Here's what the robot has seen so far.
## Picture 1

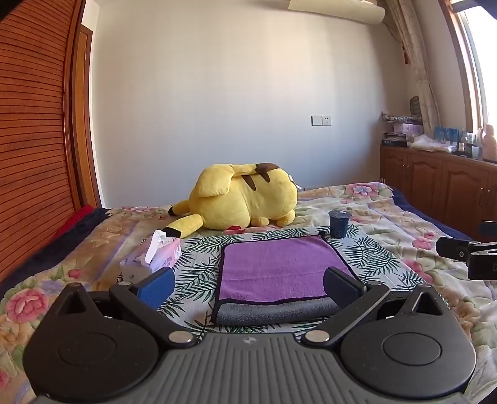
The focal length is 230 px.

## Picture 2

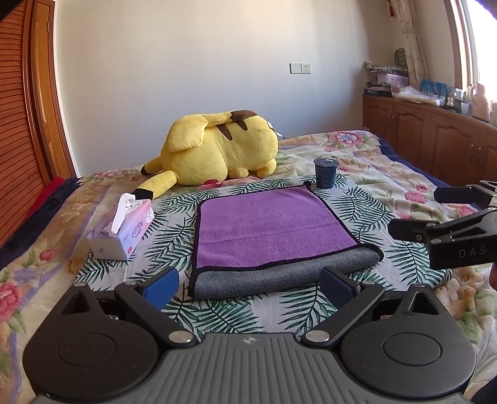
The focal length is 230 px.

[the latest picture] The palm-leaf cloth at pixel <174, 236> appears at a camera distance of 447 millimeters.
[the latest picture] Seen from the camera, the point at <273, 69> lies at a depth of 1456 millimeters.
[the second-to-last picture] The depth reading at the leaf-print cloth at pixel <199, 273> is 499 millimeters.
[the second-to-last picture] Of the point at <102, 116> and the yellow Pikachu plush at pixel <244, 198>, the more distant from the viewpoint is the point at <102, 116>.
